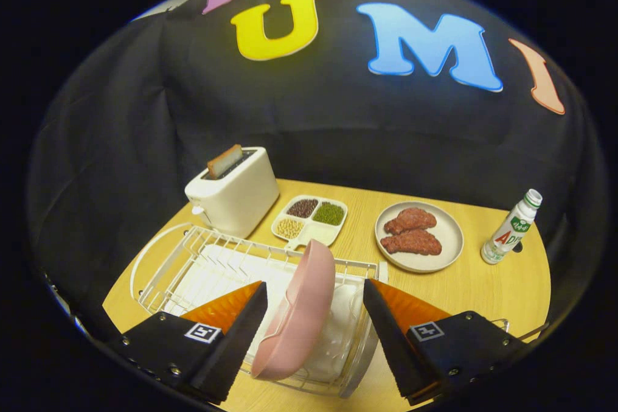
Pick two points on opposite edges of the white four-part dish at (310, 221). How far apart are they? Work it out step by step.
Actual size ≈ 17.4 cm
Opposite edges: (273, 222), (343, 222)
Size in the image = 343 - 273 = 70 px
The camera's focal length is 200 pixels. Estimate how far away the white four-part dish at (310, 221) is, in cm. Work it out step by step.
Distance from the camera = focal length × actual size / size in the image = 200 × 17.4 / 70 = 49.7 cm
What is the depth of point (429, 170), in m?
0.518
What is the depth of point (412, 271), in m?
0.328
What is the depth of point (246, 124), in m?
0.605
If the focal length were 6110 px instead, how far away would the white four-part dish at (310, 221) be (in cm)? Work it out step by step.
Distance from the camera = focal length × actual size / size in the image = 6110 × 17.4 / 70 = 1518.8 cm
